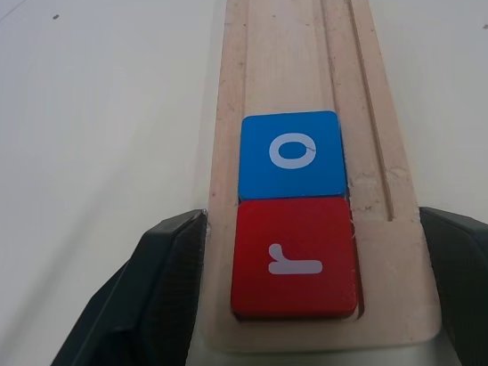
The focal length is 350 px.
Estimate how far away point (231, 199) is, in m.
0.104
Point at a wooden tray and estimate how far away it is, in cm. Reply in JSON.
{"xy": [312, 61], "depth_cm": 12.9}
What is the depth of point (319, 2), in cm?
14.6
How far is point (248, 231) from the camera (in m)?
0.089
